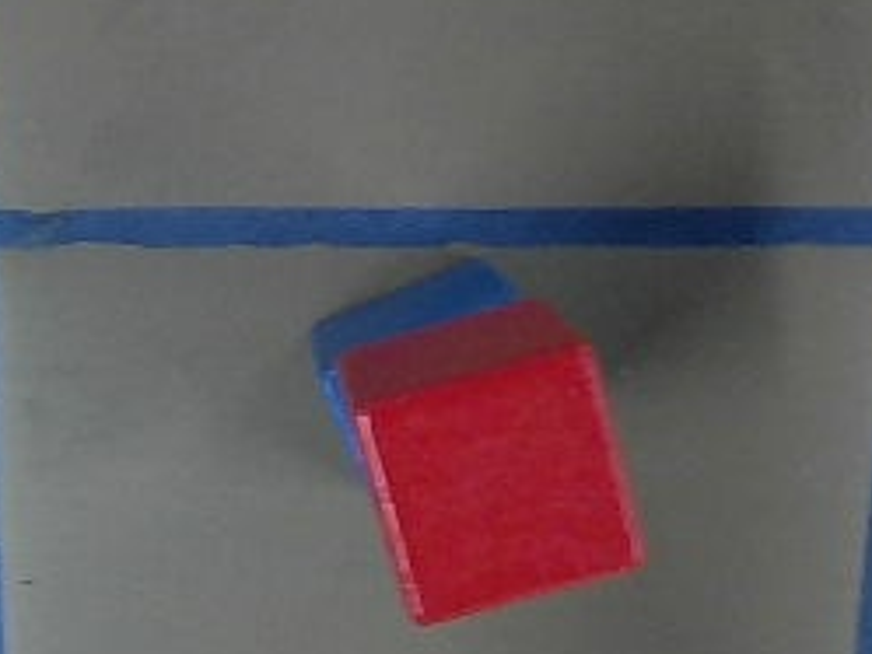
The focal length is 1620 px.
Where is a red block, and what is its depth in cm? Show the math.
Position in the image: (492, 452)
Opposite edges: (456, 323), (531, 596)
Size in pixels = sqrt((531 - 456)**2 + (596 - 323)**2) = 283 px
Physical size ~ 6.1 cm
Depth = focal length * physical size / size in pixels = 1620 * 6.1 / 283 = 34.9 cm
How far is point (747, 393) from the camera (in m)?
0.420
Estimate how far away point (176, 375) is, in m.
0.418
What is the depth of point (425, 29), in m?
0.397
